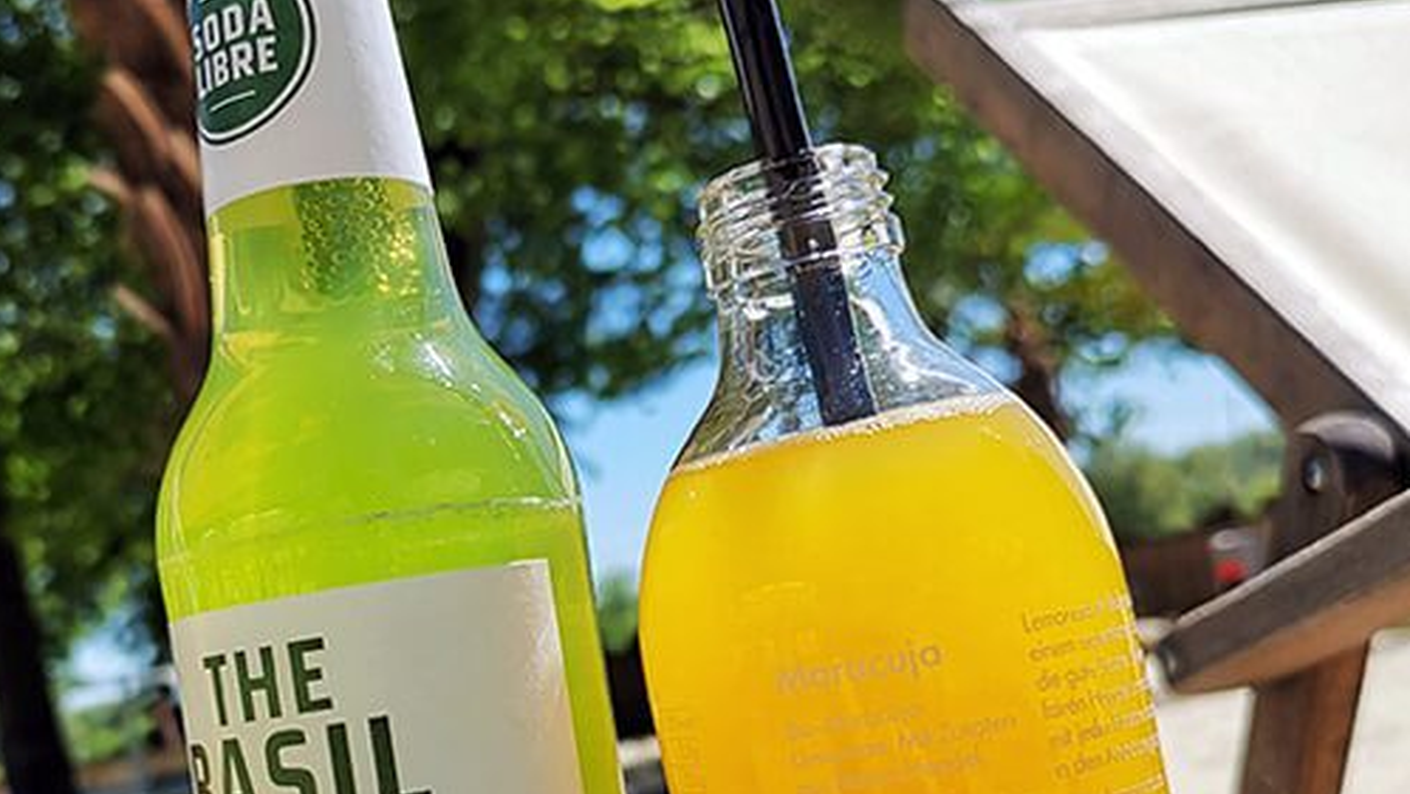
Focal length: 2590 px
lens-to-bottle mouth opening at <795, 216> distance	0.357 meters.
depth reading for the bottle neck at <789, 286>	0.359 meters.
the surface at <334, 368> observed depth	0.367 meters.
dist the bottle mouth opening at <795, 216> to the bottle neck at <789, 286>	0.010 meters.
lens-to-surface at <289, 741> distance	0.347 meters.
